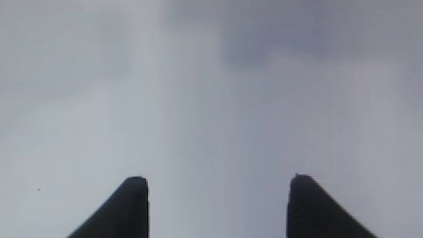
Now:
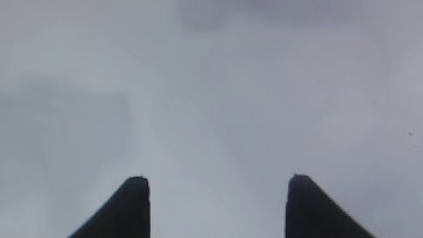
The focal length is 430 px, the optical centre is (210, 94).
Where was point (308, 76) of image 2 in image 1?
out of view
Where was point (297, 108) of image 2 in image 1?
[414, 161]
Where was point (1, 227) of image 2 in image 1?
[106, 153]
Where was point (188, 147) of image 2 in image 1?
[307, 154]
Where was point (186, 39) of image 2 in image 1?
[352, 58]
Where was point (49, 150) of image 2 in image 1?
[184, 102]
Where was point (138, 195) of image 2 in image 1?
on the gripper
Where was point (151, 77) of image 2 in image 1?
[305, 77]
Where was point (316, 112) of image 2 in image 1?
out of view
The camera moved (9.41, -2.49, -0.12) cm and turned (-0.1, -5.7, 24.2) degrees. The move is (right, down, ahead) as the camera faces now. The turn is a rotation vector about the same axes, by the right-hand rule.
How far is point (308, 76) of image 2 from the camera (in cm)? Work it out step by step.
Same point in image 1: out of view, so can't triangulate
Depth by eye ~ 22.6 cm
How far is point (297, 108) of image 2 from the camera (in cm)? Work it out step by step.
Same point in image 1: (414, 161)
Lens distortion: small
Corrected for the turn = (414, 161) rotated by (0.1, 5.7, -24.2) degrees = (478, 60)
Disparity in x = 478 - 297 = 181 px
Pixels from centre = 478 - 210 = 268 px
Depth = (focal length * move right - pixels from centre * move ahead) / disparity = (430 * 9.41 - 268 * (-0.12)) / 181 = (4046.3 - (-32.16)) / 181 = 4078.46 / 181 = 22.5 cm
